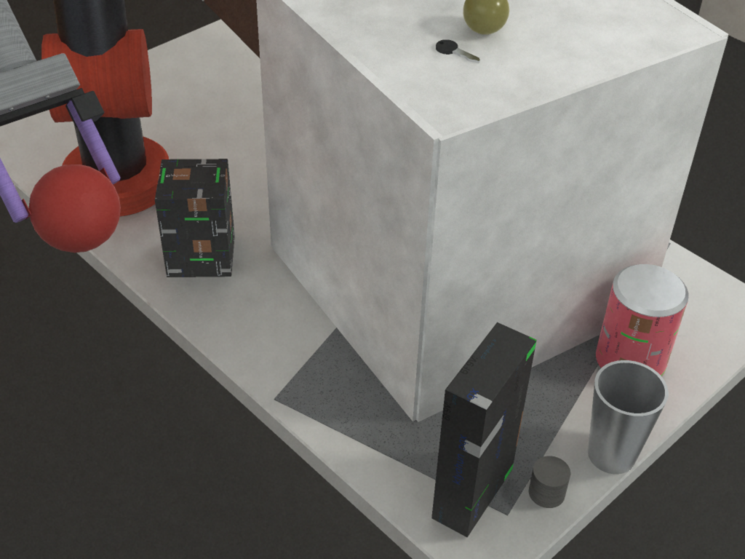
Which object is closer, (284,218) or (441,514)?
(441,514)

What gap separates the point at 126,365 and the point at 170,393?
0.426ft

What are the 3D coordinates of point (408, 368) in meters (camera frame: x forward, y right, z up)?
(1.013, 0.035, -0.086)

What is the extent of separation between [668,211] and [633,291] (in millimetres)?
96

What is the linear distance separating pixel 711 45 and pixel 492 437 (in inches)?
15.54

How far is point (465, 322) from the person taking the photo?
98.7cm

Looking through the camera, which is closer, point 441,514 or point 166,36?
point 441,514

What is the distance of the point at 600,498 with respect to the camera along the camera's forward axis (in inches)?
39.02

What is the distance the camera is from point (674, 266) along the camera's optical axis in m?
1.227

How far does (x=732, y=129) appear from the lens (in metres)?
2.947

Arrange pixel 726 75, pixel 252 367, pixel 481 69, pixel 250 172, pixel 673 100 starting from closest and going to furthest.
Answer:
pixel 481 69, pixel 673 100, pixel 252 367, pixel 250 172, pixel 726 75

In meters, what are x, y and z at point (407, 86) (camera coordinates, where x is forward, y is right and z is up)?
(0.867, 0.029, 0.158)

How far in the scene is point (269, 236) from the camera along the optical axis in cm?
124.9

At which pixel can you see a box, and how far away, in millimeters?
[196,217], 1136 millimeters

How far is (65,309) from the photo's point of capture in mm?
2381

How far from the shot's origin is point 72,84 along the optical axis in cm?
92.6

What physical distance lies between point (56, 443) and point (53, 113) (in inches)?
43.34

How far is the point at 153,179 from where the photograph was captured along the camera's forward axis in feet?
4.158
